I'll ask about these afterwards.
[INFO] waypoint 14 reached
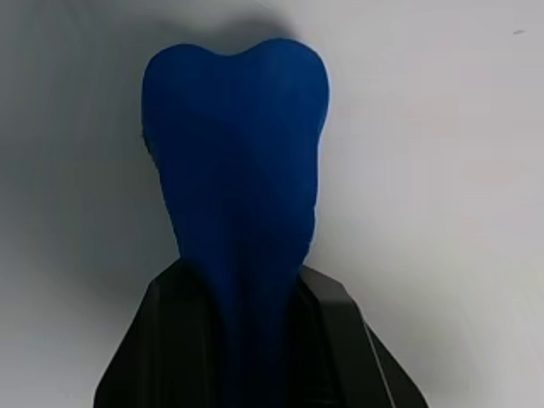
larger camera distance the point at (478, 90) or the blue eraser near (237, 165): point at (478, 90)
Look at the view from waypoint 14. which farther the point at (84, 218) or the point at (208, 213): point at (84, 218)
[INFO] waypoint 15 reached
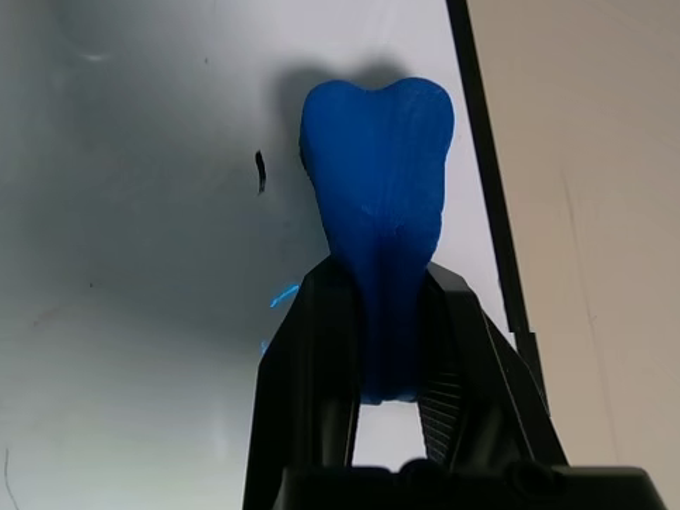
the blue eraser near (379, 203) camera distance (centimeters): 12.1
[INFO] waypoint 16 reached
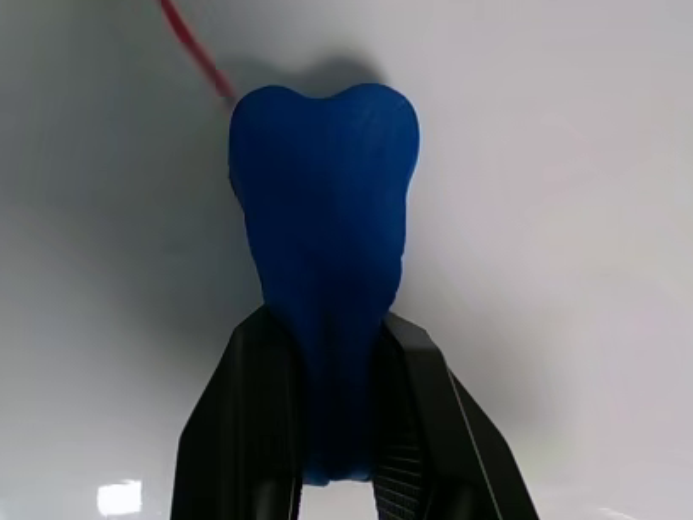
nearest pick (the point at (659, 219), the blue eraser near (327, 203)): blue eraser near (327, 203)
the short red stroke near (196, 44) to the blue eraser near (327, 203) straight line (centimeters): 4.6
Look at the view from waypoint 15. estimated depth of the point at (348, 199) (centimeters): 12.3
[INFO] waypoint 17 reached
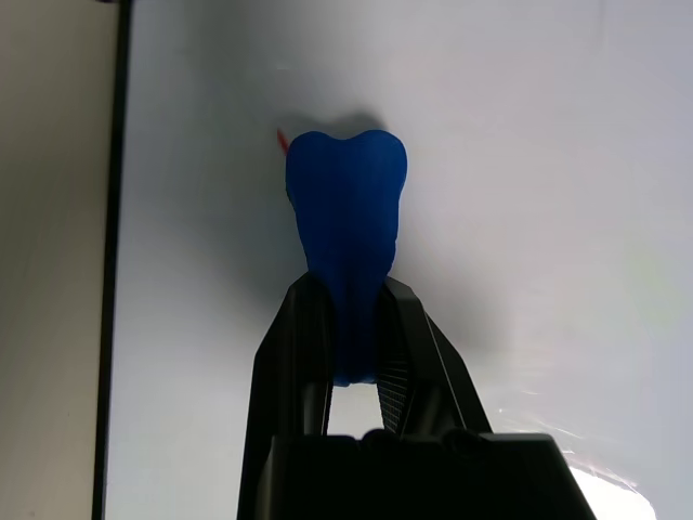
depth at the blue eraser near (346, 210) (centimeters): 12.1
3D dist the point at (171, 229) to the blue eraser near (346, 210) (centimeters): 6.1
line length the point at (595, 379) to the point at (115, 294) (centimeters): 17.8
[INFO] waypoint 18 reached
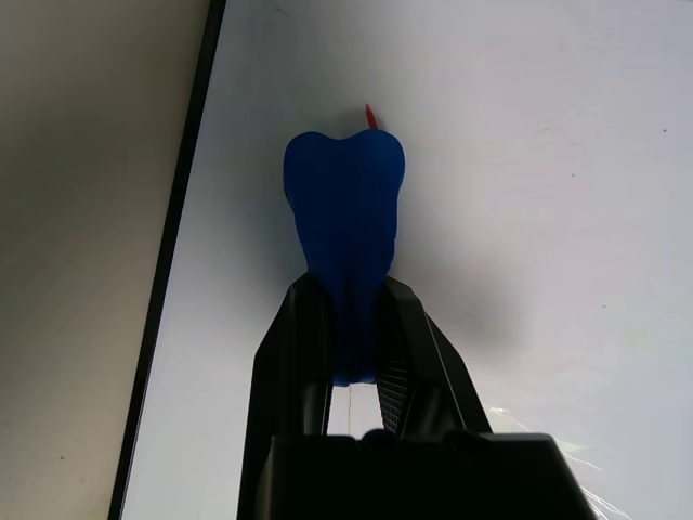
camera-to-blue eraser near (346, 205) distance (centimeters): 12.2
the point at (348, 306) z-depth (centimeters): 11.9
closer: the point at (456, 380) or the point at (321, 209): point at (456, 380)
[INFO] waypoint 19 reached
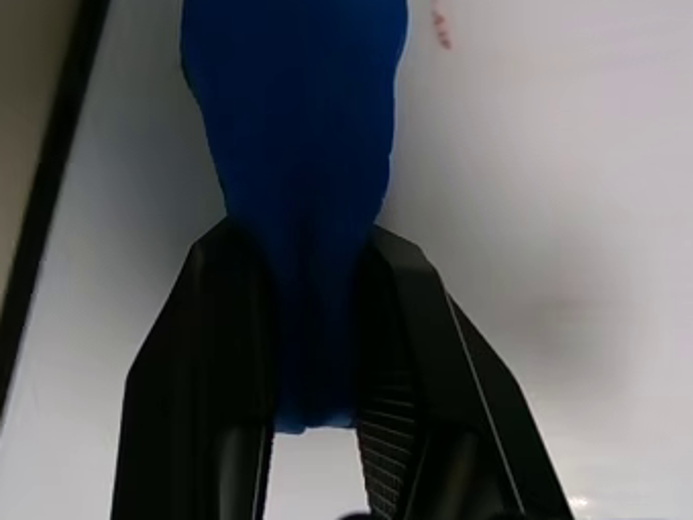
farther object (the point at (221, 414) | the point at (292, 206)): point at (292, 206)
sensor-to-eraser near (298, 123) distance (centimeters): 12.1
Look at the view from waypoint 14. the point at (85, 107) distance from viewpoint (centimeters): 14.3
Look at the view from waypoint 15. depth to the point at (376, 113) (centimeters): 12.4
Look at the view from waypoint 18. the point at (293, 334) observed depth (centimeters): 9.3
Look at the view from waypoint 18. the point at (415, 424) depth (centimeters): 8.8
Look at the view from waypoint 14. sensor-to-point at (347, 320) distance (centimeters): 10.7
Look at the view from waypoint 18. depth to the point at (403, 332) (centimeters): 9.9
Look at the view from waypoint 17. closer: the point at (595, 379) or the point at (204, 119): point at (204, 119)
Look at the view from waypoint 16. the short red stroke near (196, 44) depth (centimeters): 13.5
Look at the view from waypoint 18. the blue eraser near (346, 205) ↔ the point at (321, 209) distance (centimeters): 0.7
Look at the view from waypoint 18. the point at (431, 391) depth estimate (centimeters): 8.5
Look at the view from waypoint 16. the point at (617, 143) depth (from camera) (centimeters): 14.7
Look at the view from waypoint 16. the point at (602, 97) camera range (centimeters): 14.4
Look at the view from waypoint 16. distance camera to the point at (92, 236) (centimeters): 14.1
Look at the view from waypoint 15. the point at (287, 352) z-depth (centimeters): 9.2
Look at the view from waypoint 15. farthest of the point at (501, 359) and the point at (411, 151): point at (411, 151)
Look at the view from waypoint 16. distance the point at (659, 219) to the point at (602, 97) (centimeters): 3.1
